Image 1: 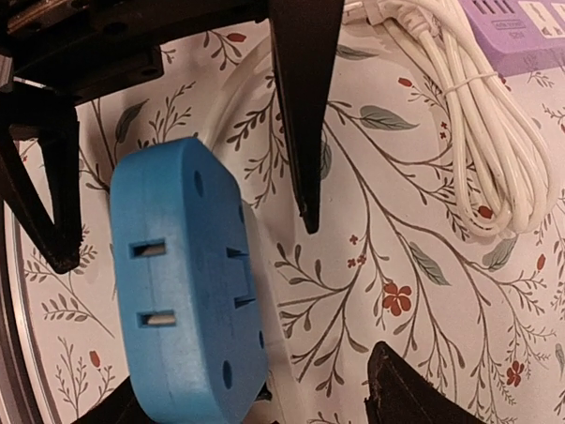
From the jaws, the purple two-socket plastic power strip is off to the right as seen in the photo.
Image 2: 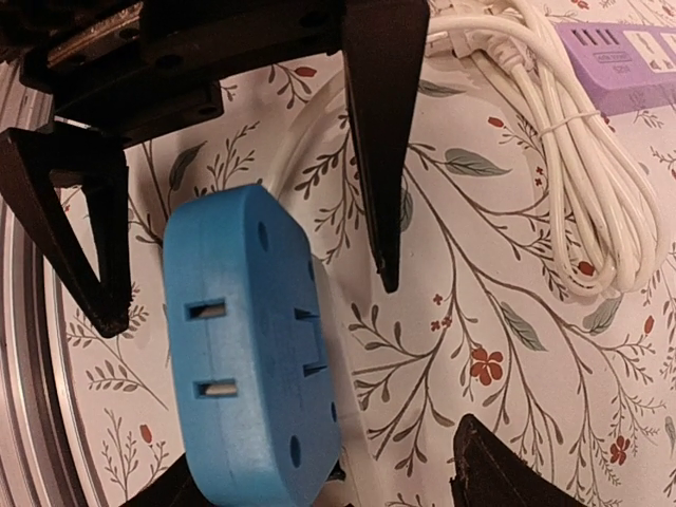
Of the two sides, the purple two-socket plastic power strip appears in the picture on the right.
